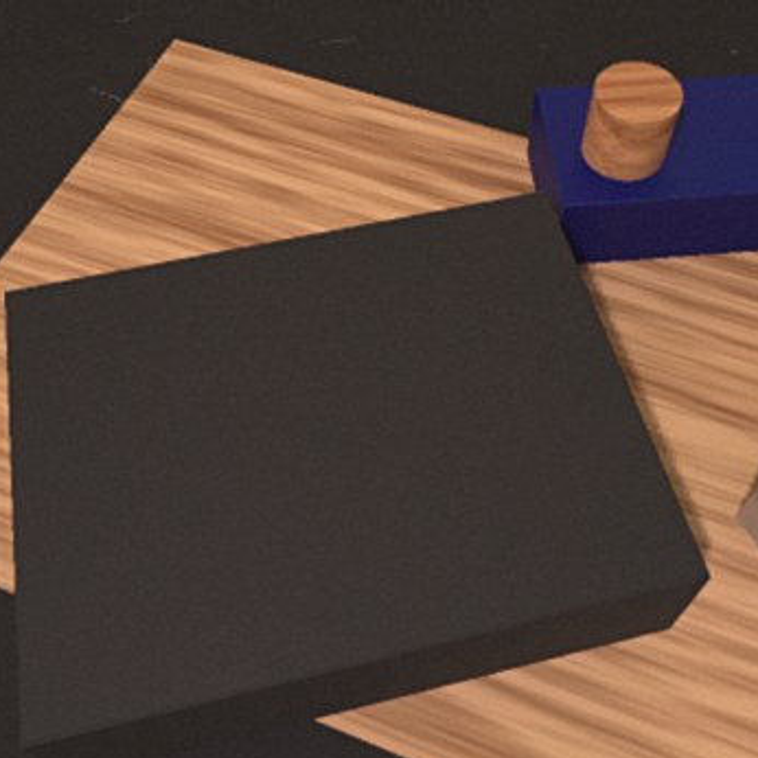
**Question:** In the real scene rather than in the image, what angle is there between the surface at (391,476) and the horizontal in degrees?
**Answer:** 0

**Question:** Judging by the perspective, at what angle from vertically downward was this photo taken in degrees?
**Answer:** 32

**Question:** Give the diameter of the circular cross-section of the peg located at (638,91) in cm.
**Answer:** 2.6

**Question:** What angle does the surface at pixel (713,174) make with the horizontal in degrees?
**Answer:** 0

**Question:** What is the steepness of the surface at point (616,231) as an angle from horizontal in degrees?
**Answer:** 90

